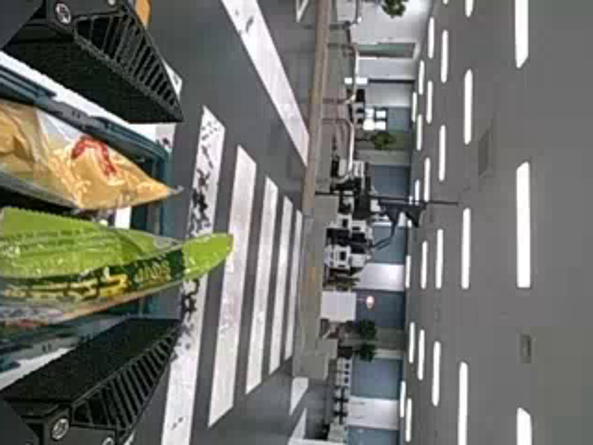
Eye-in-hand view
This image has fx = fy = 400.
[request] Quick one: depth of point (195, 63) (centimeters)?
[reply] approx. 255 centimeters
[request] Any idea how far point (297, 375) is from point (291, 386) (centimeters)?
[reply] approx. 22 centimeters
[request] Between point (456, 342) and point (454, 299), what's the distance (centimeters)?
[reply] approx. 76 centimeters
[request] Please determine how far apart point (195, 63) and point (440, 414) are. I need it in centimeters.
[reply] approx. 757 centimeters
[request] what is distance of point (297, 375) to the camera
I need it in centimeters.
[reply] approx. 652 centimeters
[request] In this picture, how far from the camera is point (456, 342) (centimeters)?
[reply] approx. 656 centimeters
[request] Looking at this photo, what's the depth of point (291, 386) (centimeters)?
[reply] approx. 656 centimeters
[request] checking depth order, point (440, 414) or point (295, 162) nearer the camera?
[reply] point (295, 162)
